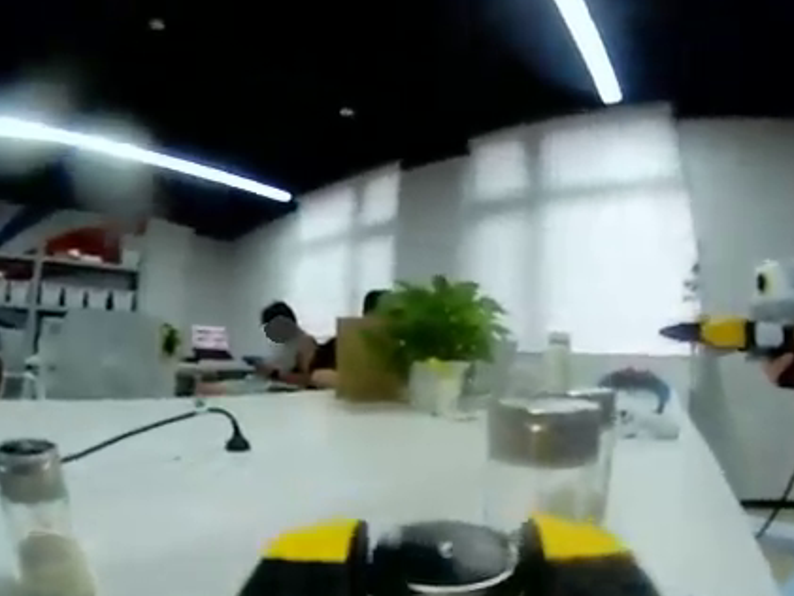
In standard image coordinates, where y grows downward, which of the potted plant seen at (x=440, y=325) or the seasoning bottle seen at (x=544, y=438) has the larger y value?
The seasoning bottle
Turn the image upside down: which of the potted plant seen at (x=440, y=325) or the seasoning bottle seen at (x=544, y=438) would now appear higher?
The seasoning bottle
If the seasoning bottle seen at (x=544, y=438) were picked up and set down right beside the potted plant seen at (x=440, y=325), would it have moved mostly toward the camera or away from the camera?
Away from the camera
